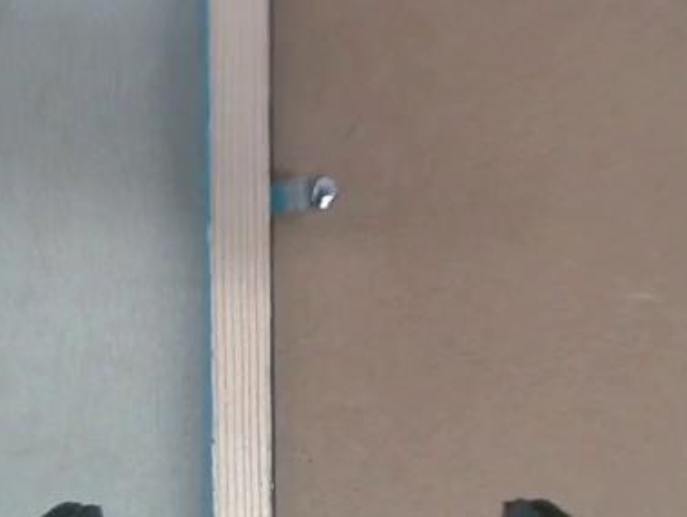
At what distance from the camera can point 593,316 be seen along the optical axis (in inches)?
8.10

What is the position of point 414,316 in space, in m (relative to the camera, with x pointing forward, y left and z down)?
(0.192, -0.019, 0.016)

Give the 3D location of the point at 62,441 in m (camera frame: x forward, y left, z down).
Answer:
(0.175, 0.072, 0.047)

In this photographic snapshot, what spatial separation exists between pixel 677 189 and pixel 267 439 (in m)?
0.139

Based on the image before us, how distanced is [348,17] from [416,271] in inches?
2.71

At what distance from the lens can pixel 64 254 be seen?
0.176 meters

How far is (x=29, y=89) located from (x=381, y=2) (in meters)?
0.094

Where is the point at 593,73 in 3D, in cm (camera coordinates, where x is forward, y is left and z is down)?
(20.7, -7.0, -5.2)

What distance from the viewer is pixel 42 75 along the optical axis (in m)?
0.176

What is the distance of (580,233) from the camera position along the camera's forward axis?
0.673ft

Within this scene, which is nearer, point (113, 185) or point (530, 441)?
point (113, 185)

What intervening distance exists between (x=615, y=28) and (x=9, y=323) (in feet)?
0.605

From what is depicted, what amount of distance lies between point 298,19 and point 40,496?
0.139 metres

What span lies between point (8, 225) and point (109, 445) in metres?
0.062

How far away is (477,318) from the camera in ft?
0.646

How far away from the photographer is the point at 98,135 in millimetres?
180

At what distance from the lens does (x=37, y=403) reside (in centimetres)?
17.3

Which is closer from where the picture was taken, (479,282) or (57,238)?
(57,238)

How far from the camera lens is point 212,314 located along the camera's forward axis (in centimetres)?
18.6

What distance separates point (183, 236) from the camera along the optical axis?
18.5 cm
